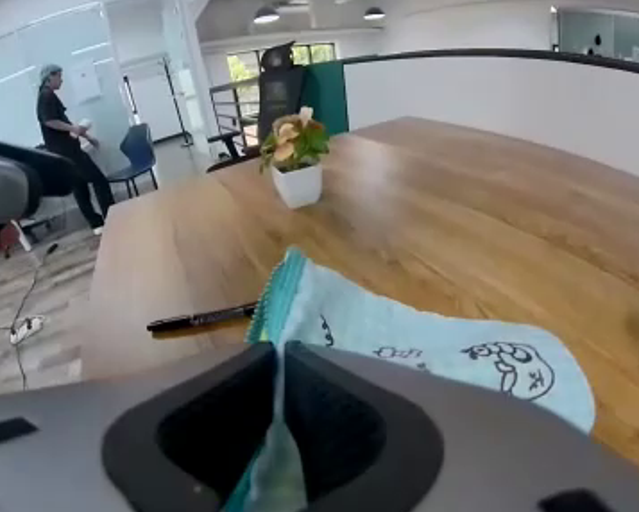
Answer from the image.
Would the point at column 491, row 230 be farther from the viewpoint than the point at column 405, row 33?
Nope.

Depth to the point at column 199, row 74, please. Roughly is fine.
About 2.7 metres.

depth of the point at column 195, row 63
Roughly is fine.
The camera is 2.6 metres from the point at column 195, row 63.

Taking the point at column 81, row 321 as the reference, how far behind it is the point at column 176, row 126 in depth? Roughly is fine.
2.8 metres more distance.

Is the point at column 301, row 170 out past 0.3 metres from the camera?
Yep.

